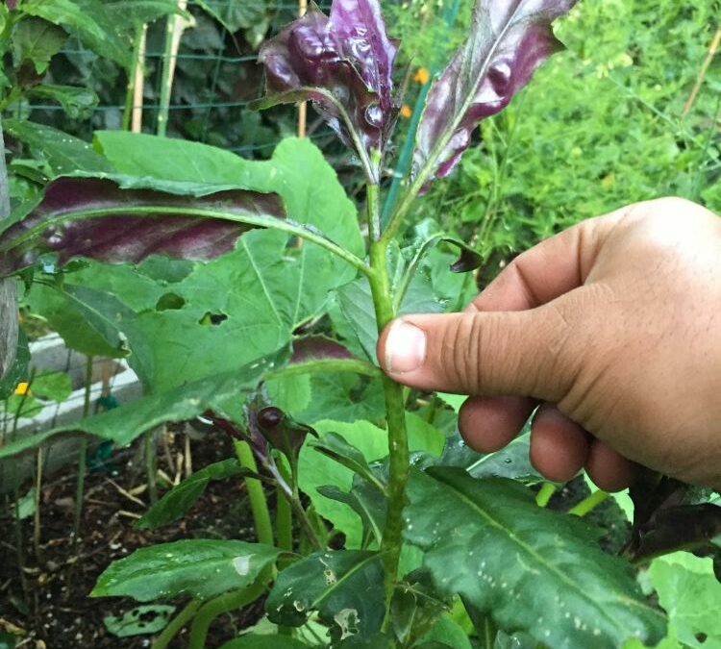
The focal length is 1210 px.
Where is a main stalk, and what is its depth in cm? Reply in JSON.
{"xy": [391, 409], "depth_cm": 39.3}
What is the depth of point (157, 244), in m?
0.376
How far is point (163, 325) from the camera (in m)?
0.618
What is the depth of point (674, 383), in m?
0.381
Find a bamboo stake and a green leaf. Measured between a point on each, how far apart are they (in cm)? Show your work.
Bamboo stake: at (139, 82), depth ≈ 85.0 cm
Green leaf: at (185, 569), depth ≈ 44.8 cm
Gap in the image plane ≈ 27.5 cm
Depth gap = 85.0 − 44.8 = 40.2 cm
Distance = √(gap in the image plane² + depth gap²) = √(27.5² + 40.2²) = 48.7 cm
